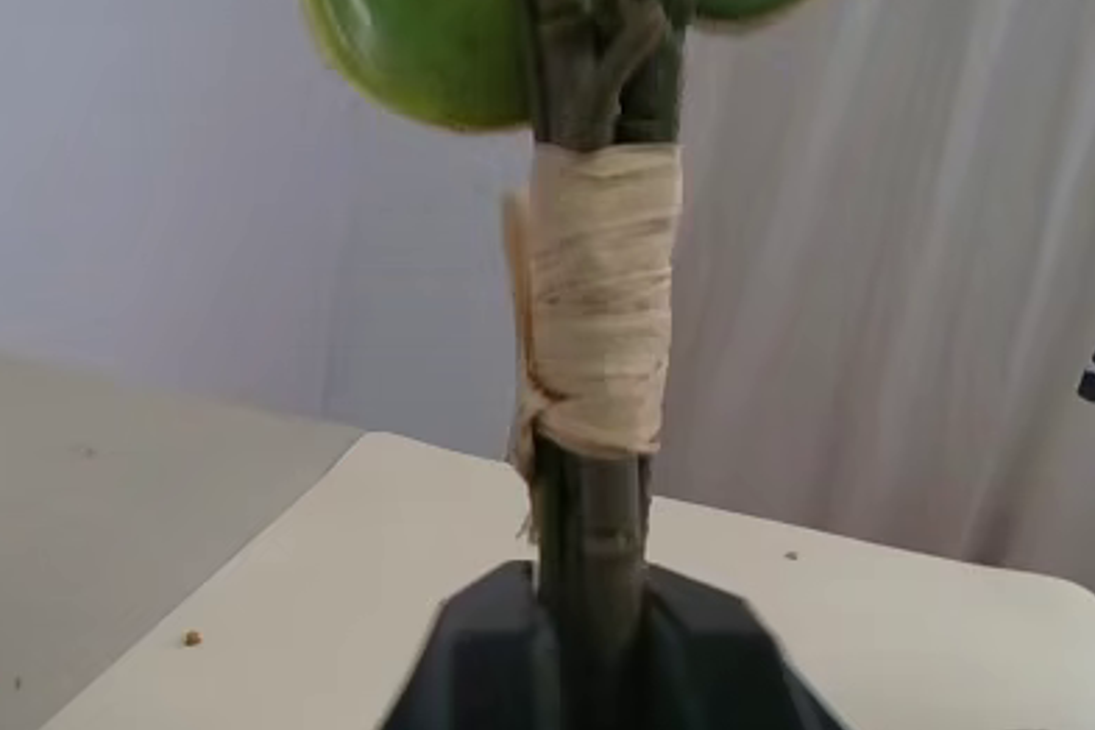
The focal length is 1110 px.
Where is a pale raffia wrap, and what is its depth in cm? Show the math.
Pixel: (594, 310)
Edge pixels: (593, 154), (593, 455)
Apparent span = 455 - 154 = 301 px
True span ≈ 2.3 cm
Distance from the camera = focal length × true span / apparent span = 1110 × 2.3 / 301 = 8.5 cm
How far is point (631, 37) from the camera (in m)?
0.078
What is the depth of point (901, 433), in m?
1.123
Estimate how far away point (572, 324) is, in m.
0.085
